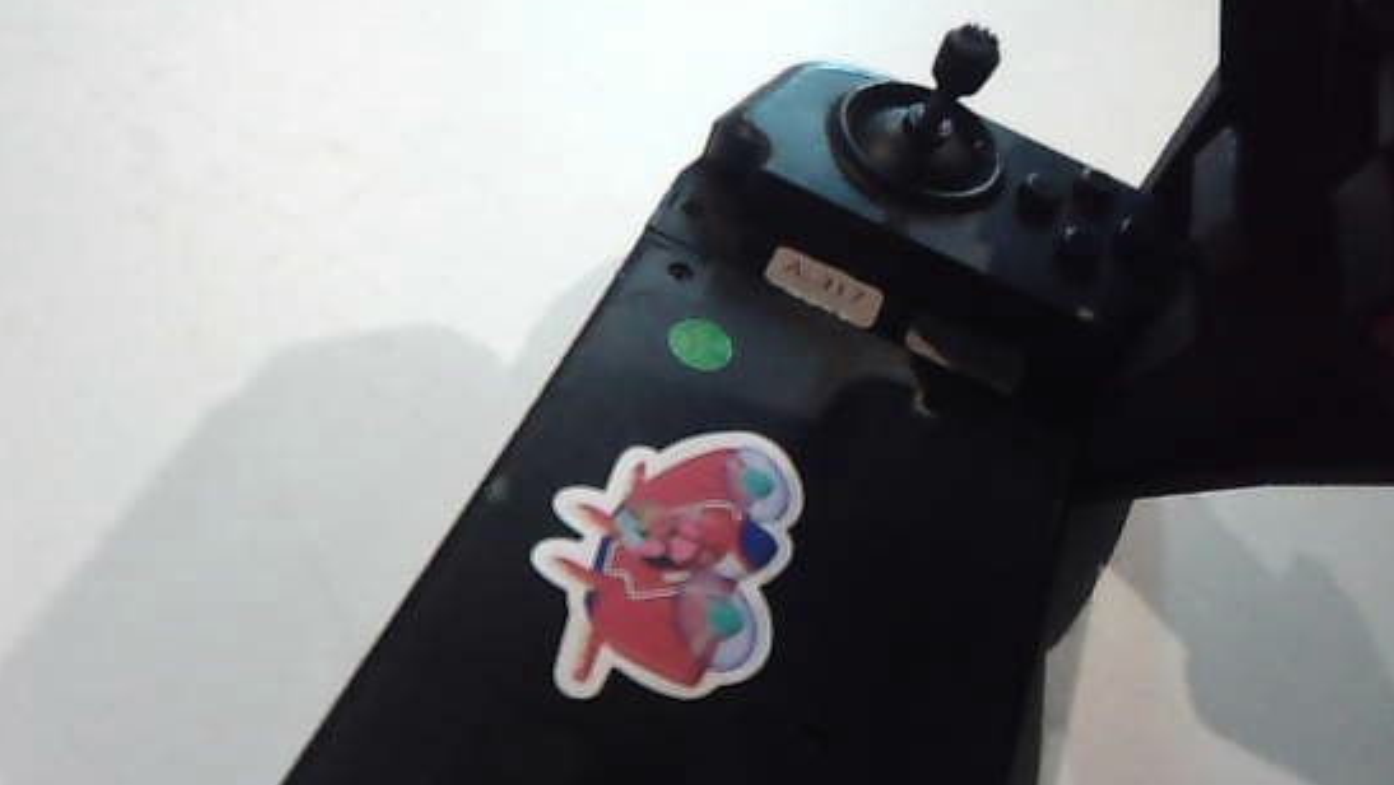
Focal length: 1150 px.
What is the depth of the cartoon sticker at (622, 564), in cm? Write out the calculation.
Real size ≈ 3.5 cm
Opposite edges: (533, 564), (786, 564)
Size in the image = 786 - 533 = 253 px
Distance from the camera = focal length · real size / size in the image = 1150 · 3.5 / 253 = 15.9 cm
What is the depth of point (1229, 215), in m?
0.16
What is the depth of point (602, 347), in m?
0.17
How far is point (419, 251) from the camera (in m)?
0.21
